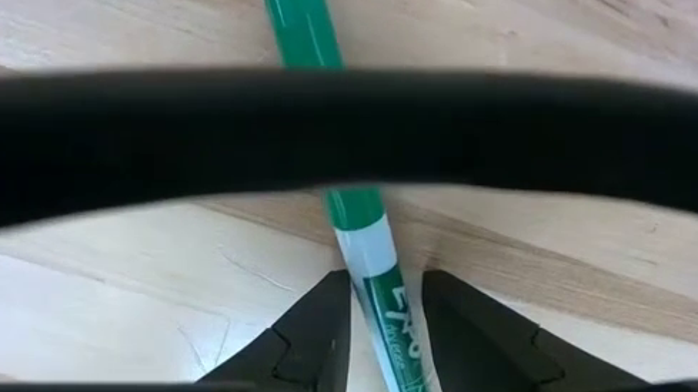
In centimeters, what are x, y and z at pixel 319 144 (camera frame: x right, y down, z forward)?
(-0.6, -1.0, 8.9)

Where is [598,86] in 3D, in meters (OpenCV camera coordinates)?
(0.046, -0.020, 0.086)

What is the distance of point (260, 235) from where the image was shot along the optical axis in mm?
96

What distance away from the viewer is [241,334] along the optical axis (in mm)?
105

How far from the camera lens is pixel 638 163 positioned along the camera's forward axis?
9.1 centimetres

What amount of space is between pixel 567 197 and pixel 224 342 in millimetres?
82

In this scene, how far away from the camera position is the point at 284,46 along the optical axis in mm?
80

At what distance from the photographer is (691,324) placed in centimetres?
10.3

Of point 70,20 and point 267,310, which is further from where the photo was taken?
point 267,310

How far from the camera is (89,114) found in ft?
0.28

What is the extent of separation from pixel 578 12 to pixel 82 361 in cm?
12.9

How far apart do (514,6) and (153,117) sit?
0.07 m

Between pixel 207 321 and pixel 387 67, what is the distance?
0.07m

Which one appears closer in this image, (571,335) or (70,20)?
(70,20)

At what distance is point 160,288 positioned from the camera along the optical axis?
0.10 meters

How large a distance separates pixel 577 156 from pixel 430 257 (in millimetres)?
35

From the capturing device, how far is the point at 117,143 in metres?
0.09

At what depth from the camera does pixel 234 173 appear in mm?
92

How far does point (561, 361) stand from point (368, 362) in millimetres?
55

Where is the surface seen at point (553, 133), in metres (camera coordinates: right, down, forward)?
(0.039, -0.012, 0.089)

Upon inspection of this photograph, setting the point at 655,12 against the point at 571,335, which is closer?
the point at 655,12
